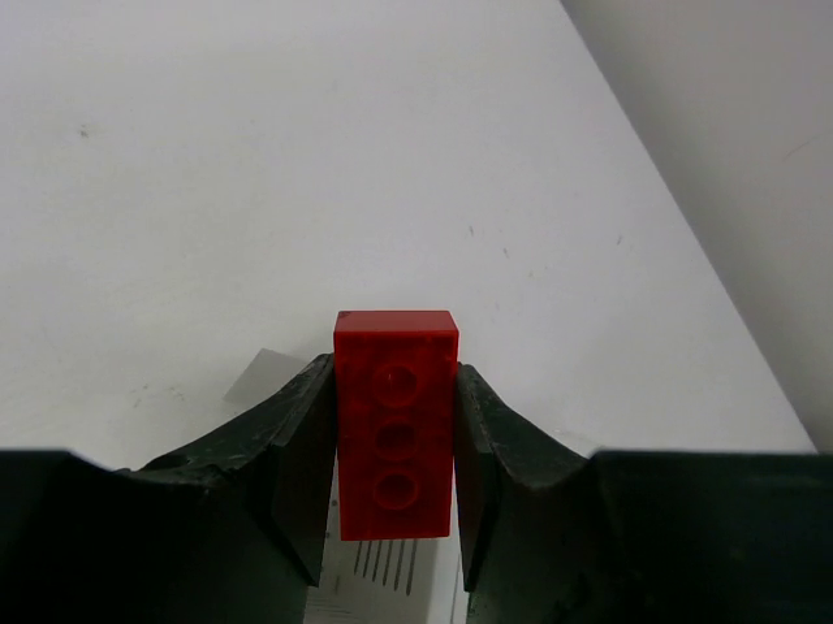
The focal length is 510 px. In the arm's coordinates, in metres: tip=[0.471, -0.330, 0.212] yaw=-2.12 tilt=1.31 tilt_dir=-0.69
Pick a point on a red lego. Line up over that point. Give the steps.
Red lego: at (395, 356)
Spot straight below the gripper: (395, 373)
Gap right in the image ~ -0.009 m
Gap up in the image ~ -0.002 m
Image right, in the arm's axes = (cos(yaw), sin(yaw)) = (cos(-2.12), sin(-2.12)) = (-0.522, -0.853)
Image up, in the arm's axes = (-sin(yaw), cos(yaw)) = (0.853, -0.522)
Move = gap right * image right + gap up * image up = -0.009 * (-0.522, -0.853) + (-0.002) * (0.853, -0.522) = (0.003, 0.009) m
Target = tip + move = (0.471, -0.330) + (0.003, 0.009) = (0.474, -0.321) m
Distance to move = sqrt(0.003**2 + 0.009**2) = 0.009 m
Lined up to begin with (within 0.02 m)? 0.009 < 0.02, so yes
